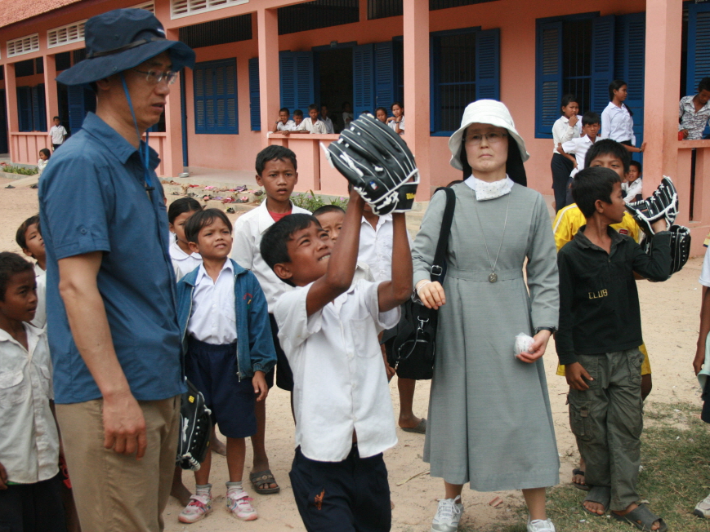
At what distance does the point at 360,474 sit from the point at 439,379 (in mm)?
708

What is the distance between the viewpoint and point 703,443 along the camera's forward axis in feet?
12.9

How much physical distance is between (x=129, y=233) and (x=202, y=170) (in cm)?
1548

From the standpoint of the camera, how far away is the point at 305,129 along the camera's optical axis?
1310 centimetres

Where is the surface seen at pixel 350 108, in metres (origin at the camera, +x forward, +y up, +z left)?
(14.58, 3.16, 0.10)

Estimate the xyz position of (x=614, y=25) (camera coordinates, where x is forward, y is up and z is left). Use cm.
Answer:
(968, 323, -349)

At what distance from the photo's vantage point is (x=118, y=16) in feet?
6.64

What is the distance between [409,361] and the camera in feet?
9.44

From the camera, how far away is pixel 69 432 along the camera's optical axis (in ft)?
6.37

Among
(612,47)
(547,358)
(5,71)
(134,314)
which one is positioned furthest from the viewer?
(5,71)

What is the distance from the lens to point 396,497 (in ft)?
11.5

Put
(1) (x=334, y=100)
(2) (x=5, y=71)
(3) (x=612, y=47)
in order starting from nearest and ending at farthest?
(3) (x=612, y=47)
(1) (x=334, y=100)
(2) (x=5, y=71)

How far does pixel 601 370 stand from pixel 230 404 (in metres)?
1.69

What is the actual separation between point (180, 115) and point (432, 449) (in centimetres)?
1398

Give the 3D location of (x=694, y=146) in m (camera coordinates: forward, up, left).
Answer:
(8.09, 1.35, -3.82)

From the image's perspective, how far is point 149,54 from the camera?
195 centimetres

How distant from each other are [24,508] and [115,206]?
5.18ft

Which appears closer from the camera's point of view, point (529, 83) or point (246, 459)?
point (246, 459)

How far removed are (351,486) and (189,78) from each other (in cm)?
1617

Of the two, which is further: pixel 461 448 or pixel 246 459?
pixel 246 459

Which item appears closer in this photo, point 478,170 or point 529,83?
point 478,170

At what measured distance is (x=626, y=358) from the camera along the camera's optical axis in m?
3.21

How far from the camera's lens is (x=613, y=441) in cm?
320
